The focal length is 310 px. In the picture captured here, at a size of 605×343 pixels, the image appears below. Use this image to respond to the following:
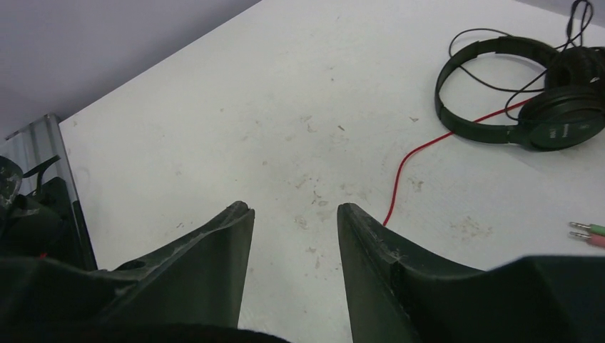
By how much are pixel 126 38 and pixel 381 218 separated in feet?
1.86

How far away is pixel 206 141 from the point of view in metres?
0.45

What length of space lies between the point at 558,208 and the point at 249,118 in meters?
0.38

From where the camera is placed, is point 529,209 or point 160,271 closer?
point 160,271

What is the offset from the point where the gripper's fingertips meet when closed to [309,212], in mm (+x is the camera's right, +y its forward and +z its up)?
(14, 203, -29)

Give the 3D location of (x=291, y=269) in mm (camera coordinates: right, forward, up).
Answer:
(-9, 320, -102)

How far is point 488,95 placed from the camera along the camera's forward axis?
0.39m

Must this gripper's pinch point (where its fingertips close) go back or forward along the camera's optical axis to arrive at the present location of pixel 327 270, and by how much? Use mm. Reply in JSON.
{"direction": "forward", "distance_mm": 162}

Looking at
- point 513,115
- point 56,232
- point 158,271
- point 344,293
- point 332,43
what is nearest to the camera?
point 158,271

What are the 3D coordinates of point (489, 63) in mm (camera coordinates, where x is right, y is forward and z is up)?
(256, 415, 145)

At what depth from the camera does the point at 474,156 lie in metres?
0.34

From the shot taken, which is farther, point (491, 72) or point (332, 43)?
point (332, 43)

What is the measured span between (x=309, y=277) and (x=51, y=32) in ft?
1.89

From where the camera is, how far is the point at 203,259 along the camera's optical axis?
83 mm

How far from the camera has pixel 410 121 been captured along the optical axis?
1.283 feet

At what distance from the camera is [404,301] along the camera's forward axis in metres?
0.06

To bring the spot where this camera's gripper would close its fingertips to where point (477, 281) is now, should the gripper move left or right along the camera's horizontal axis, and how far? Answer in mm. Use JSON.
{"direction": "right", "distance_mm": 27}

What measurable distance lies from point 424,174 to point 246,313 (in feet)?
0.79

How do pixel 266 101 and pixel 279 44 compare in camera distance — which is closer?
pixel 266 101

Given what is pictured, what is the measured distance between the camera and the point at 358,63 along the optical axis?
473mm

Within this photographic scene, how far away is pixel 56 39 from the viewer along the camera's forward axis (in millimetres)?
519

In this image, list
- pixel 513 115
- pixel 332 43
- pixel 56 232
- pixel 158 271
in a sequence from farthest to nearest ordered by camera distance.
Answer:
pixel 332 43, pixel 56 232, pixel 513 115, pixel 158 271

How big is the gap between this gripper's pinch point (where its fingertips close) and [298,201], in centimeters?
21.5

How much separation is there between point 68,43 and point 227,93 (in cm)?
30.4

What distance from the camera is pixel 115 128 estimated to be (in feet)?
1.70

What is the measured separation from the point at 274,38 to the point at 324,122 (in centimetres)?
23.7

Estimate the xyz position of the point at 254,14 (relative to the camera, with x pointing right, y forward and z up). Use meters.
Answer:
(-0.093, 0.623, 0.316)
